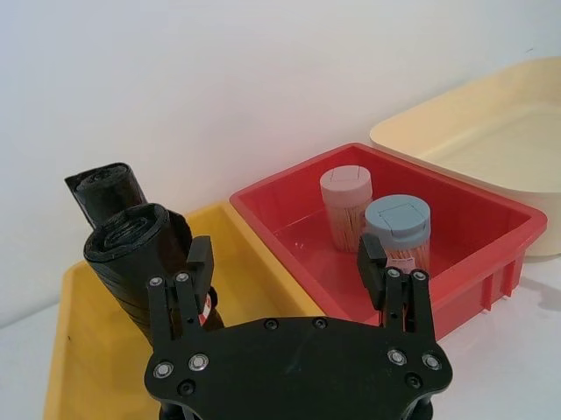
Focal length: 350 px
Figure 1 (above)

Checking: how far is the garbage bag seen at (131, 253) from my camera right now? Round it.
~17 centimeters
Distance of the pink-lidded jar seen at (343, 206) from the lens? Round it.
~32 centimeters
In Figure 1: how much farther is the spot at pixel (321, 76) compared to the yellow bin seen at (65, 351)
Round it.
~19 centimeters
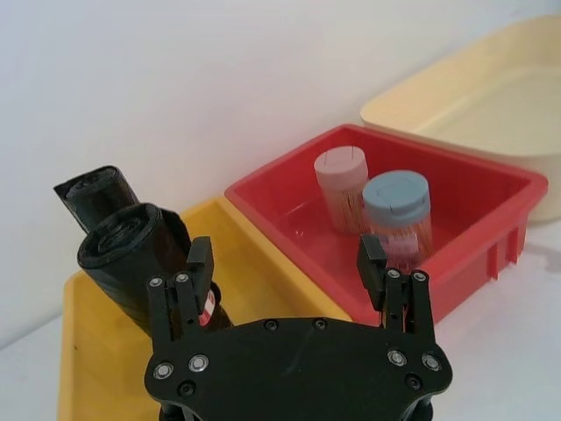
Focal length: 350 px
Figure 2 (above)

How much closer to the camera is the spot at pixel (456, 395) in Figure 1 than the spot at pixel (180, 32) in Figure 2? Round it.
12 centimeters
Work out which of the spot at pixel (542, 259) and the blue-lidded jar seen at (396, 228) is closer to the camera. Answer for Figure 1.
The blue-lidded jar seen at (396, 228)
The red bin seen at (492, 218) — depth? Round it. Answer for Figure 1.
~28 centimeters
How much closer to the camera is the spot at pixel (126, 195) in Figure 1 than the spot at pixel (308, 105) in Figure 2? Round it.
21 centimeters
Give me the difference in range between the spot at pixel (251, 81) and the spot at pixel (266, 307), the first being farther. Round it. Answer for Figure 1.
~8 centimeters
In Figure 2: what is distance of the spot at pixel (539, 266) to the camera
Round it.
~27 centimeters
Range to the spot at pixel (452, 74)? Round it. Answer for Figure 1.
~53 centimeters
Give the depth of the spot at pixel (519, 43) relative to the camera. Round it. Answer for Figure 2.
~53 centimeters
